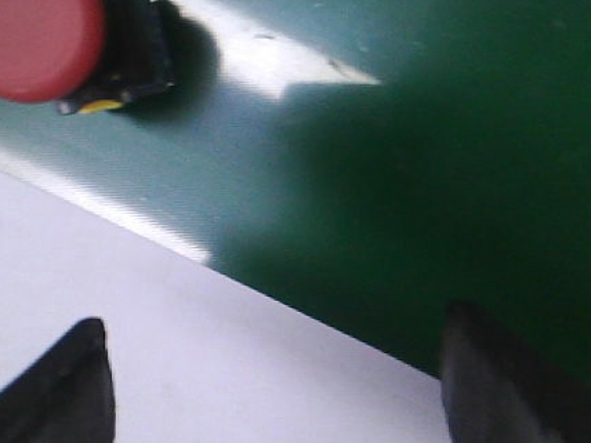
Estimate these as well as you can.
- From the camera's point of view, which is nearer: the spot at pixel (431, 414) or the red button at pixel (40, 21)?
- It looks like the red button at pixel (40, 21) is nearer.
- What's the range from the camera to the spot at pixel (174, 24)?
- 0.217 m from the camera.
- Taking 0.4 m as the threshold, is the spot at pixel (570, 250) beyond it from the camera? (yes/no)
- No.
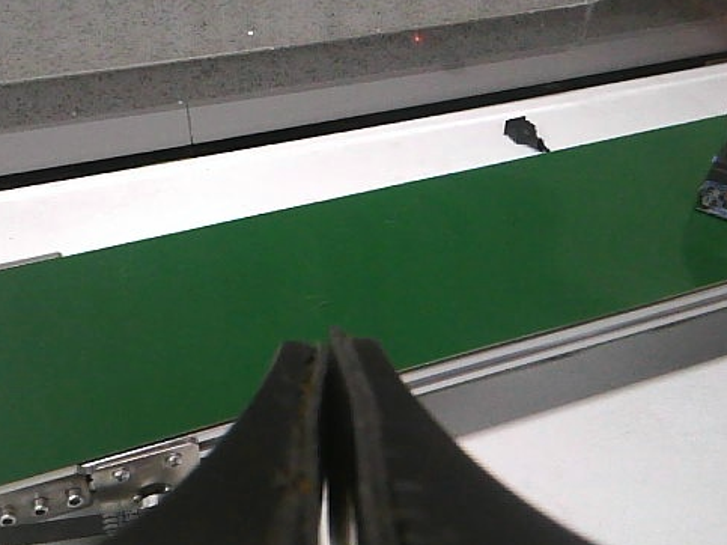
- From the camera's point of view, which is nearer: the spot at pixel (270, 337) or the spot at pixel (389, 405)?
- It looks like the spot at pixel (389, 405) is nearer.
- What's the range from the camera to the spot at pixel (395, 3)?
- 0.661 m from the camera.
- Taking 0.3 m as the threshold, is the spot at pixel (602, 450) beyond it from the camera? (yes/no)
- Yes.
